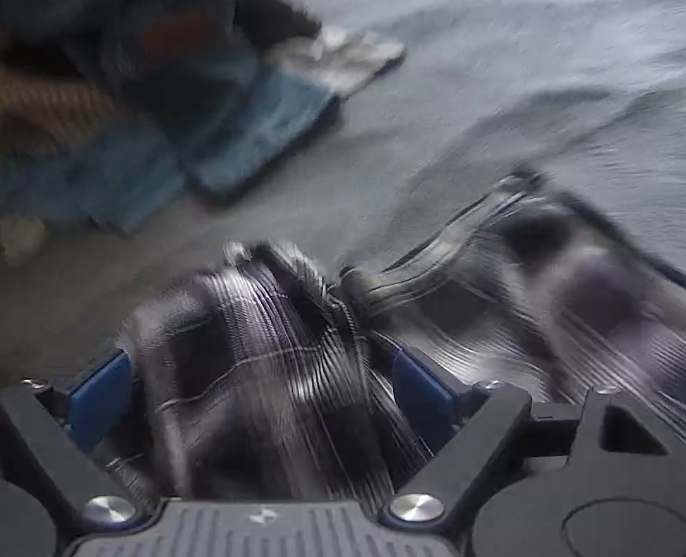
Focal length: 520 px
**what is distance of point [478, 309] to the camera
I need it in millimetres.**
235

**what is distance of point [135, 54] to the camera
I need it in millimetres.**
425

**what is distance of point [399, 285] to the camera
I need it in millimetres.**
253

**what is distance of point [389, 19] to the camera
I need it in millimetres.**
480

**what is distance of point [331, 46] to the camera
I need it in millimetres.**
461

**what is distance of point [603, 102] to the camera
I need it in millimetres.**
303

